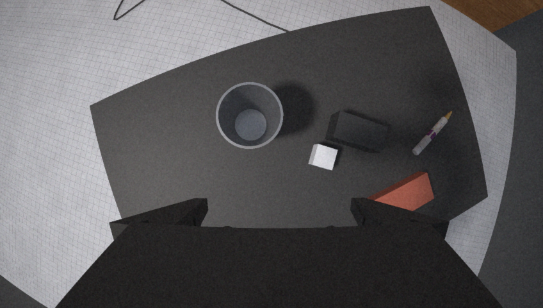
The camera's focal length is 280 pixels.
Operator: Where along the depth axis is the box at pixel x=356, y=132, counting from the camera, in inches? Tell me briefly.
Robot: From where the picture was taken, the box at pixel x=356, y=132 is about 15.4 inches away.
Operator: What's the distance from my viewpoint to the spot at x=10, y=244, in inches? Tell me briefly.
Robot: The spot at x=10, y=244 sits 15.7 inches from the camera.
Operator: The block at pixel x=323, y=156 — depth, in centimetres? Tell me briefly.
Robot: The z-distance from the camera to the block at pixel x=323, y=156 is 40.7 centimetres.
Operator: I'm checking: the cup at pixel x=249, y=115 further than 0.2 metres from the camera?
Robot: yes
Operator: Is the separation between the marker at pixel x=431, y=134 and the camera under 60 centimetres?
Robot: yes
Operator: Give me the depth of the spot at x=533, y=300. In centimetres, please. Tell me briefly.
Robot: The estimated depth of the spot at x=533, y=300 from the camera is 135.0 centimetres.
